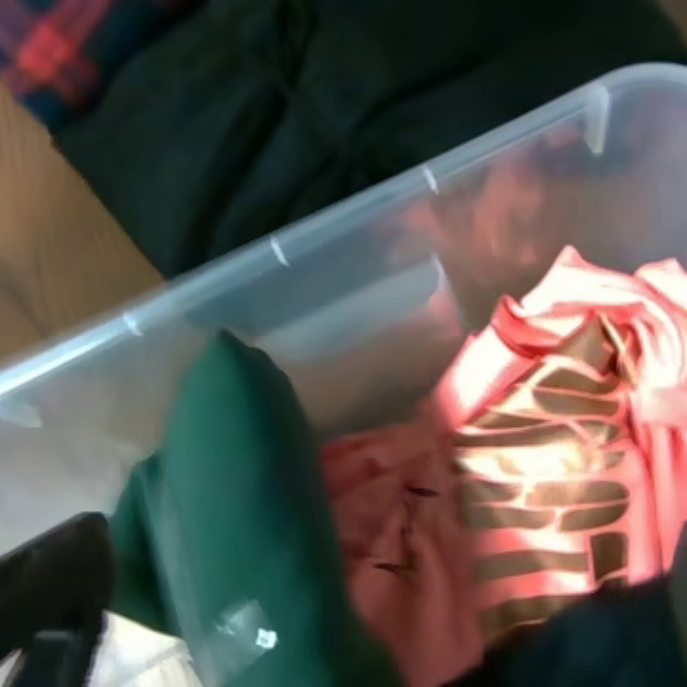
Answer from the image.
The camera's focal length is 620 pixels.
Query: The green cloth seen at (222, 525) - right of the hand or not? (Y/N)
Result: N
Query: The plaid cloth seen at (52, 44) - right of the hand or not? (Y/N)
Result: N
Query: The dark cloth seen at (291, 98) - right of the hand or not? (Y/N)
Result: N
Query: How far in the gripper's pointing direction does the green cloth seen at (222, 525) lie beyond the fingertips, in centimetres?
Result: About 5.9 centimetres along the axis.
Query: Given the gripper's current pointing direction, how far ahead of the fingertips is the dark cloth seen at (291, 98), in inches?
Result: Roughly 10.2 inches.
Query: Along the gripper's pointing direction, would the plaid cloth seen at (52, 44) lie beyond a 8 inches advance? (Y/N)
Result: Y
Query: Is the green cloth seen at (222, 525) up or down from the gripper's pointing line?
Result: Move down.
